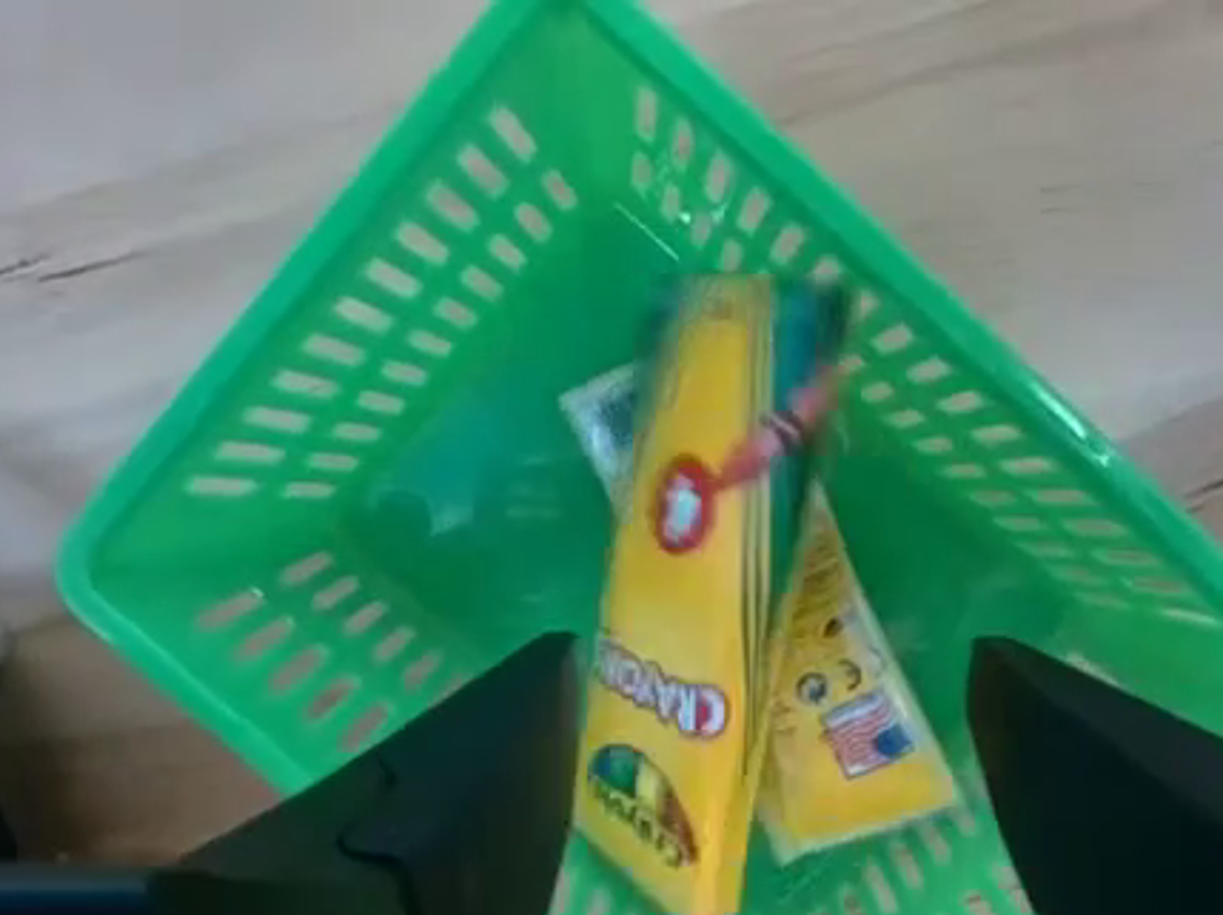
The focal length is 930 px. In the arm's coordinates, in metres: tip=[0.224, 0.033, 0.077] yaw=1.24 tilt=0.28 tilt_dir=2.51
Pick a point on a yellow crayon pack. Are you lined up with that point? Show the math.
Yellow crayon pack: pixel (708, 528)
Going straight down, the gripper lands at: (742, 641)
Gap right in the picture ≈ -0.005 m
Gap up in the picture ≈ 0.016 m
Picture right, in the arm's axes = (cos(yaw), sin(yaw)) = (cos(1.24), sin(1.24)) = (0.325, 0.946)
Picture up, in the arm's axes = (-sin(yaw), cos(yaw)) = (-0.946, 0.325)
Move = gap right × picture right + gap up × picture up = -0.005 × (0.325, 0.946) + 0.016 × (-0.946, 0.325) = (-0.017, 0.000) m
Goal = tip + move = (0.224, 0.033) + (-0.017, 0.000) = (0.207, 0.033) m
Length of the move = √((-0.017)² + 0.000²) = 0.017 m
Lined up (within 0.02 m)? 0.017 < 0.02, so yes
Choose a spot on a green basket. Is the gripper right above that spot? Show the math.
Green basket: pixel (340, 537)
Going straight down, the gripper lands at: (742, 641)
Gap right in the picture ≈ -0.071 m
Gap up in the picture ≈ 0.012 m
Picture right, in the arm's axes = (cos(yaw), sin(yaw)) = (cos(1.24), sin(1.24)) = (0.325, 0.946)
Picture up, in the arm's axes = (-sin(yaw), cos(yaw)) = (-0.946, 0.325)
Move = gap right × picture right + gap up × picture up = -0.071 × (0.325, 0.946) + 0.012 × (-0.946, 0.325) = (-0.034, -0.063) m
Goal = tip + move = (0.224, 0.033) + (-0.034, -0.063) = (0.190, -0.030) m
Length of the move = √((-0.034)² + (-0.063)²) = 0.072 m
Lined up (within 0.02 m)? 0.072 ≥ 0.02, so no
